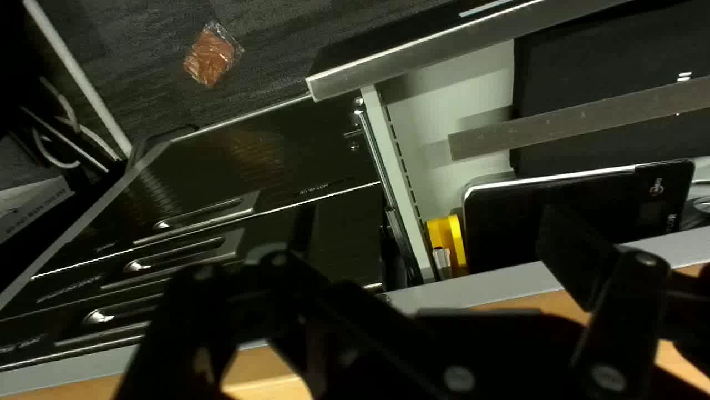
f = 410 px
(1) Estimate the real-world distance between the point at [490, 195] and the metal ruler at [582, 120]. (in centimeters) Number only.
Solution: 9.6
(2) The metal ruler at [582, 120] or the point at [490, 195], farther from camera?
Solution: point at [490, 195]
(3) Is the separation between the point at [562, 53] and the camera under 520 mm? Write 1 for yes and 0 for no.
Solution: 1
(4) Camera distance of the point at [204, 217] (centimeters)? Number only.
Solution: 60.6
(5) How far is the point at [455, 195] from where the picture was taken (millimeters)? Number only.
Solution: 385
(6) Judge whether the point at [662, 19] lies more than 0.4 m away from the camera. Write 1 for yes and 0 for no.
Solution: 0
